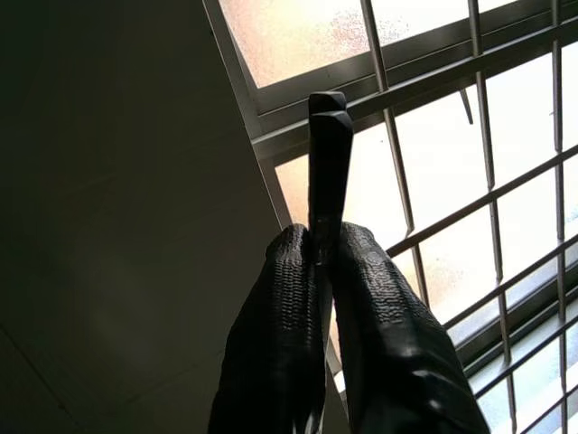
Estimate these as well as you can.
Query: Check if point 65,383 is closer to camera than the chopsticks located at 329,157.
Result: no
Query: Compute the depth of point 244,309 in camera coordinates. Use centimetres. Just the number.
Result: 6.9
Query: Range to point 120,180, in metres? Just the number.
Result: 0.275
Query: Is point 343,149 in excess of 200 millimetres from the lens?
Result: no
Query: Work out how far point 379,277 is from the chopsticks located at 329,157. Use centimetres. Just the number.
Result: 2.5
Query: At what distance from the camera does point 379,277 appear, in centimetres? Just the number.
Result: 7.0
